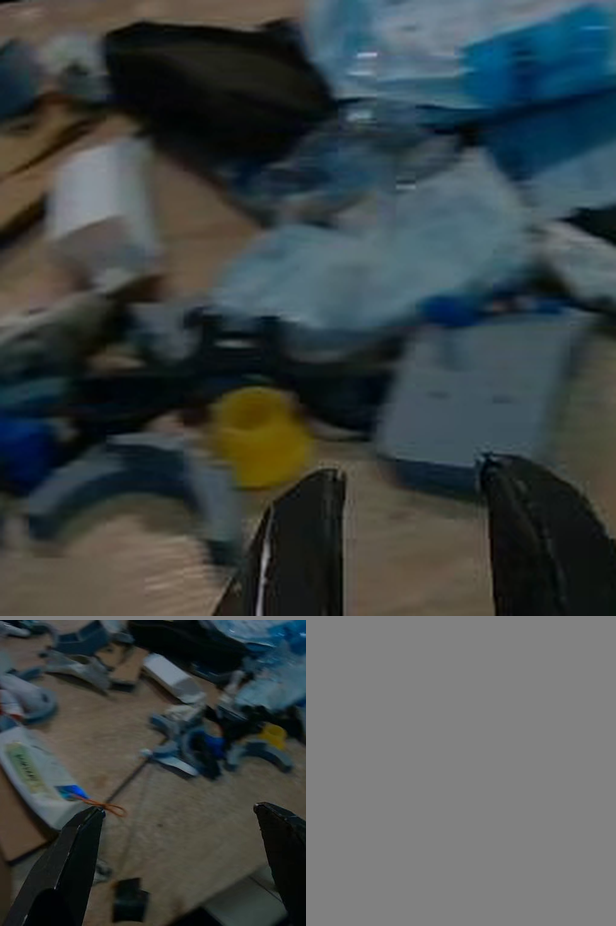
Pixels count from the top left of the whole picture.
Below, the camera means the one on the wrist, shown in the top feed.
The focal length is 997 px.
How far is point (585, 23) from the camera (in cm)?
39.8
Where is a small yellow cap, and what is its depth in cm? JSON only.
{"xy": [259, 435], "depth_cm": 29.8}
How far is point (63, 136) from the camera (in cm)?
51.1
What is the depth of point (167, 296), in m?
0.40
